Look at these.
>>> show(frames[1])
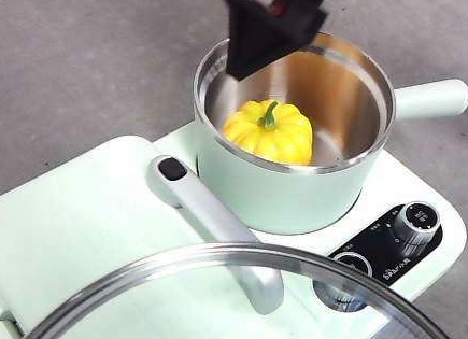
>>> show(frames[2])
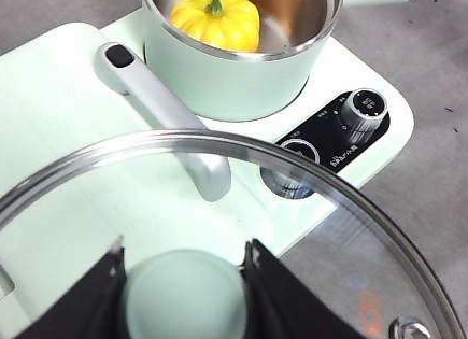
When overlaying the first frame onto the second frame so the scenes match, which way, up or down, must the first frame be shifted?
up
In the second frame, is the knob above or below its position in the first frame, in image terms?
above
